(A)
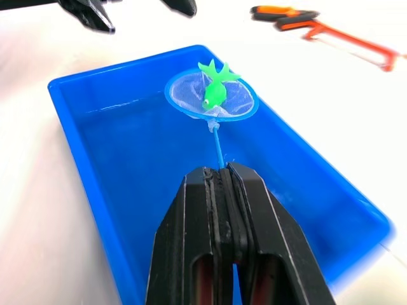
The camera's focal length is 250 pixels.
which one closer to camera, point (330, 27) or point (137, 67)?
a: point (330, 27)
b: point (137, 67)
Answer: b
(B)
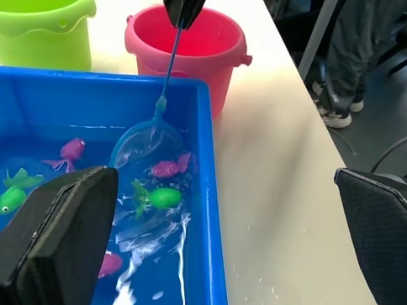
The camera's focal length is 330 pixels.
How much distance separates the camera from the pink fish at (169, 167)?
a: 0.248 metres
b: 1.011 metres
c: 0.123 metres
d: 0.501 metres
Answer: a
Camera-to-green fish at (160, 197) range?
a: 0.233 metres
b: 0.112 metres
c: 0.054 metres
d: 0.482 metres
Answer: a
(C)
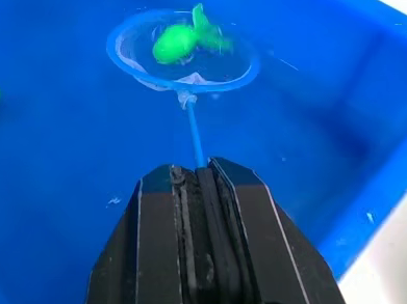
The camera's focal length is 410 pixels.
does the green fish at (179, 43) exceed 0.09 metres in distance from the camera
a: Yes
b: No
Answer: a
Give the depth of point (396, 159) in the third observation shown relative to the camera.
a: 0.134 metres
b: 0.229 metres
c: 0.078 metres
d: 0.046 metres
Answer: a
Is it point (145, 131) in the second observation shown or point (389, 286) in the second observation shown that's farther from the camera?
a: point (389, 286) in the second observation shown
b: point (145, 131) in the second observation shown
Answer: b
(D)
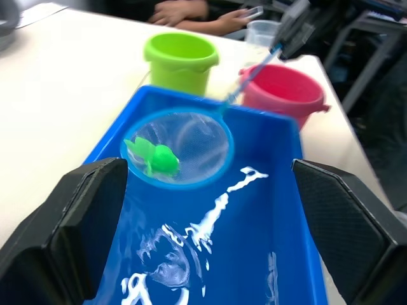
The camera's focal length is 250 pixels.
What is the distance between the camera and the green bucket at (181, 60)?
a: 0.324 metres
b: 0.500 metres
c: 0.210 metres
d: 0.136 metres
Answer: a
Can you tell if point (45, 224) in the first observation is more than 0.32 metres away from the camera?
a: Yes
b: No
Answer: b
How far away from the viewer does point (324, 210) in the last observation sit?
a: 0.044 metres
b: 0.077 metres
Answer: b
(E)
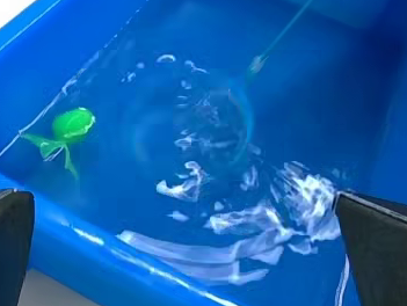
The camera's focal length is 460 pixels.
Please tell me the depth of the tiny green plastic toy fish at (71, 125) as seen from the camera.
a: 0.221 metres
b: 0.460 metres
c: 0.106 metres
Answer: a
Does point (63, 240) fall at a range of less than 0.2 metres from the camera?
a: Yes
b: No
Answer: a
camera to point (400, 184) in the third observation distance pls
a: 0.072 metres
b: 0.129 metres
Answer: b
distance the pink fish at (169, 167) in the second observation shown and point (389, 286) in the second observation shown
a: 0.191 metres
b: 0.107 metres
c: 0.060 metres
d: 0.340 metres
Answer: a
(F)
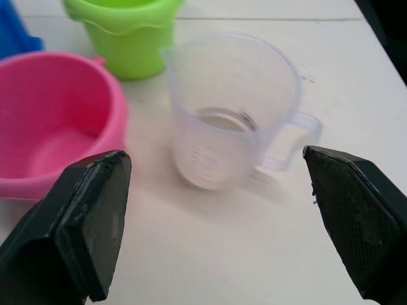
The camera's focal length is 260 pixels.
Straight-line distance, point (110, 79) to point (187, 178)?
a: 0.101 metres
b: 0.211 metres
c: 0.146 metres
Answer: a
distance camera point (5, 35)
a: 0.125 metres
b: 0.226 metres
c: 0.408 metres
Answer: b
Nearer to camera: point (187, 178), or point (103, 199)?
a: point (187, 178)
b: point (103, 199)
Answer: b
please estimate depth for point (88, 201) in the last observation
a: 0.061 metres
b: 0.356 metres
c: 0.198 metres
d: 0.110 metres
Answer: a
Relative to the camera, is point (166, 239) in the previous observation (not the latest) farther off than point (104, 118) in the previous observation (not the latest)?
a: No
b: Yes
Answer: a
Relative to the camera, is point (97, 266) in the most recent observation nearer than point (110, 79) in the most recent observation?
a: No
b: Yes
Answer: b
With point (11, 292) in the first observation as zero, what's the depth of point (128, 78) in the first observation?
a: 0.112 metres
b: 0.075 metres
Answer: a
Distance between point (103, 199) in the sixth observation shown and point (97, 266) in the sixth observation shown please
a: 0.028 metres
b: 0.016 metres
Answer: b
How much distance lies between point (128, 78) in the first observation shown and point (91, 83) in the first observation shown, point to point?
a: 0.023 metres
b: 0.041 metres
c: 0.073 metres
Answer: b
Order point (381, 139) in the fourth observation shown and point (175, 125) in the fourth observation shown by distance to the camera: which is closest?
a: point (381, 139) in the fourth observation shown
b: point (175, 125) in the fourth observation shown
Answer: b
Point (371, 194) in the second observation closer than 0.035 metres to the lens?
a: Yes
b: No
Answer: b
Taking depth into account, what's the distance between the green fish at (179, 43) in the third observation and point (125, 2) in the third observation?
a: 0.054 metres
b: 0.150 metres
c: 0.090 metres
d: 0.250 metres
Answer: a
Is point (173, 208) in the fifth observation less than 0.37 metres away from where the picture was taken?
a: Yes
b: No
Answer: a
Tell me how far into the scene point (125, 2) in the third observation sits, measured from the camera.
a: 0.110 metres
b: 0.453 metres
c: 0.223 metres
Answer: c
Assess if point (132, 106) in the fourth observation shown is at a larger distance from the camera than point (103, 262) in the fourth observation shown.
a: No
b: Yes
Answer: b
